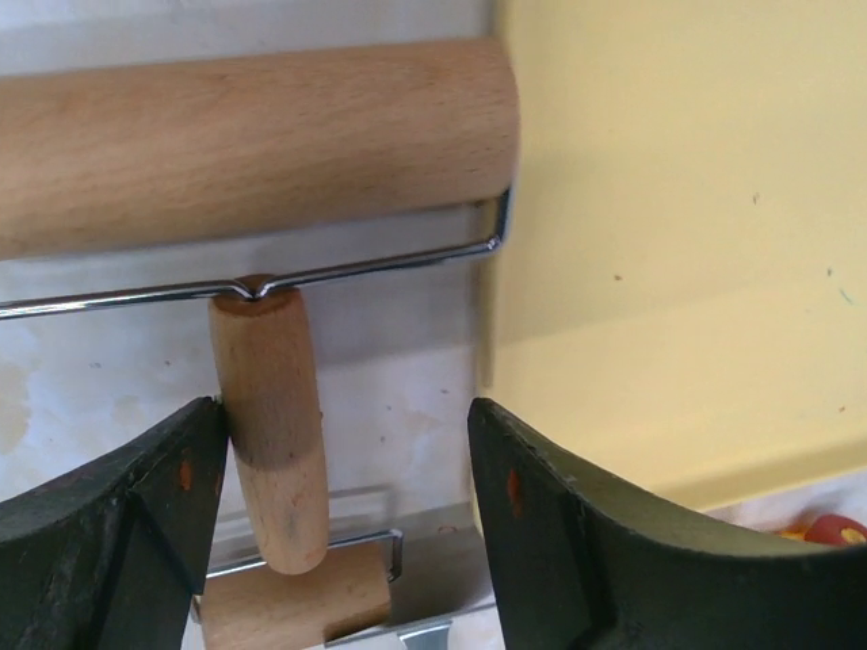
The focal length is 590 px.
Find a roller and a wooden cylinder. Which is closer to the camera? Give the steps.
Roller: at (113, 159), depth ~ 9.9 cm
Wooden cylinder: at (260, 335), depth ~ 13.0 cm
Compare the depths: 9.9 < 13.0
Closer to the camera: roller
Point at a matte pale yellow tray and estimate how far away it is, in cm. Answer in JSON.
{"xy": [707, 324], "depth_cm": 18.6}
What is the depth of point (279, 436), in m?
0.143
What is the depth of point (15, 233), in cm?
10.2
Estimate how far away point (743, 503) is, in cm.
25.7
